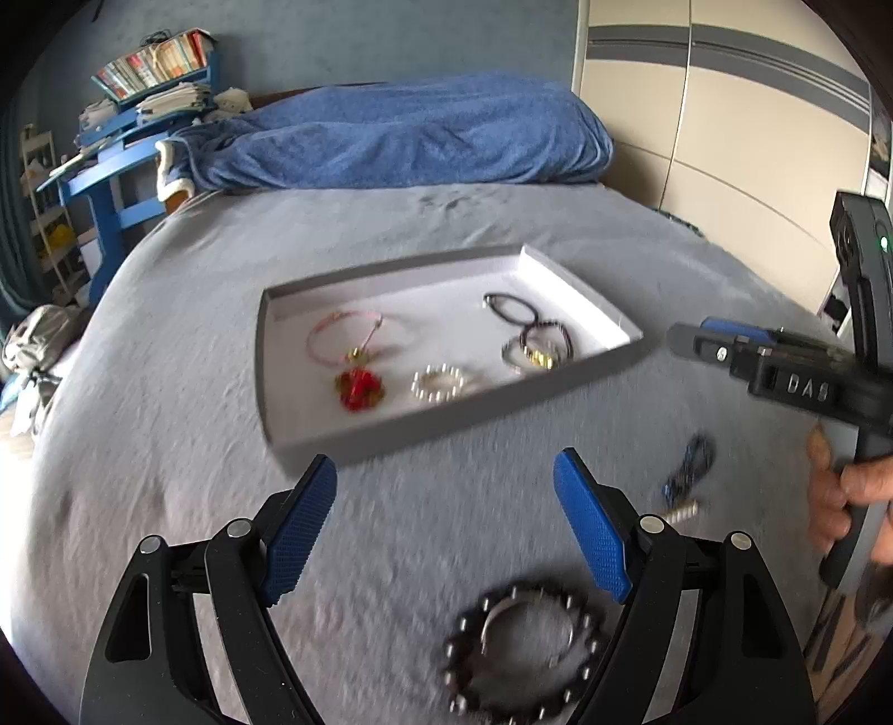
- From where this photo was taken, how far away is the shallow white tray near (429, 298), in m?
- 0.340 m.
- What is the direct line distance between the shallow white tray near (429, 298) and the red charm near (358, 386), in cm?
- 14.6 cm.
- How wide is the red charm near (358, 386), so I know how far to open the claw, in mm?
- 32 mm.
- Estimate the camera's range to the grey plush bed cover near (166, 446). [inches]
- 7.3 in.
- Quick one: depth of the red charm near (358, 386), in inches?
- 9.0 in.
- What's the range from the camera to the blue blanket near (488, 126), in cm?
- 84.1 cm.
